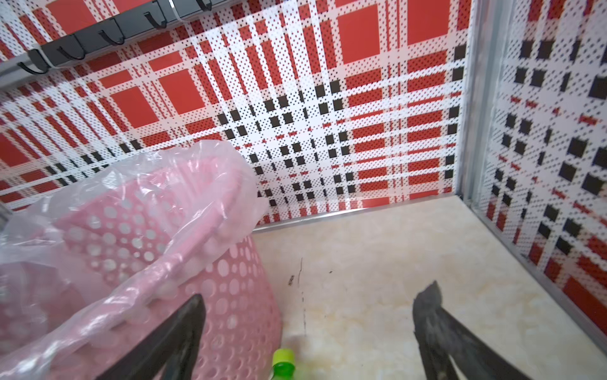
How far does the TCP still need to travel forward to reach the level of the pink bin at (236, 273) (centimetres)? 9.4 centimetres.
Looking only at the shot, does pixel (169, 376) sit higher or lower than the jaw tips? Pixel (169, 376) is lower in the shot.
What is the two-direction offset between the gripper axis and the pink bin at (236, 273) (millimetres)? Move 71 millimetres left and 82 millimetres down.
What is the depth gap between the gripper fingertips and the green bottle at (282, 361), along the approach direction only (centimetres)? 8.3 centimetres.
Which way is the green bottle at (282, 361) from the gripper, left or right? Looks like left.
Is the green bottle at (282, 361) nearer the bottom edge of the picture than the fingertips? Yes.
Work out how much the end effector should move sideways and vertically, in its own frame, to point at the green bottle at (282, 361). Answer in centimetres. It's 2.9 centimetres left and 20.9 centimetres down.
